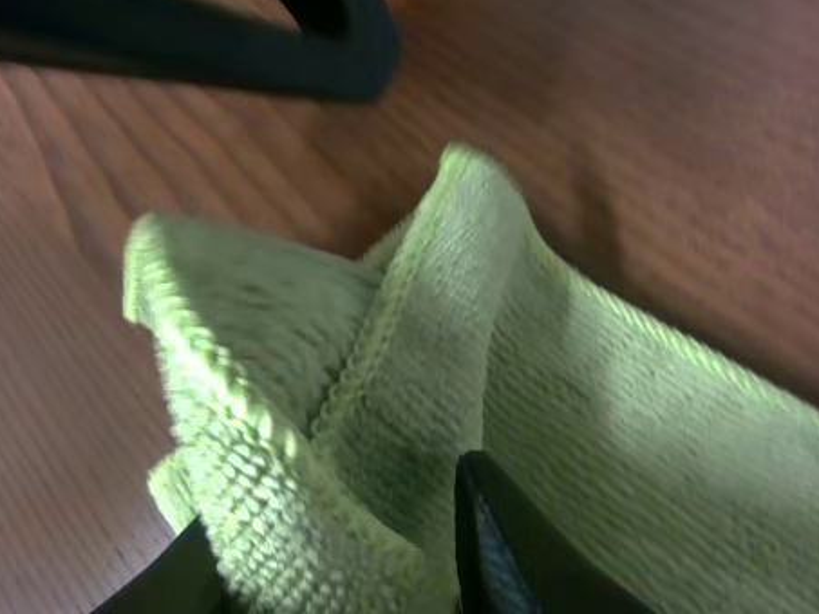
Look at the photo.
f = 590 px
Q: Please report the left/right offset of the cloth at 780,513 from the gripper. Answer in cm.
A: Right: 9 cm
